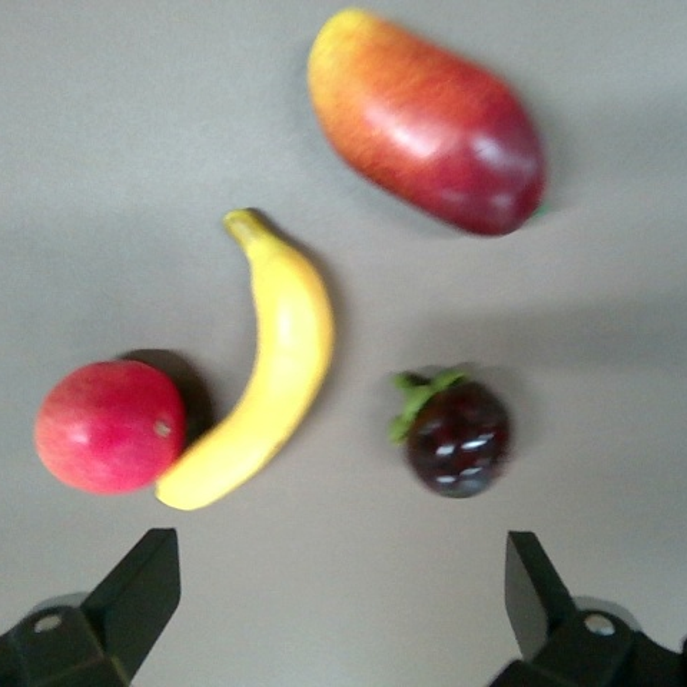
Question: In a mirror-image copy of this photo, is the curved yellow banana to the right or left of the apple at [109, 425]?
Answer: Left

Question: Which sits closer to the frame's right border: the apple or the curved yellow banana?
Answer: The curved yellow banana

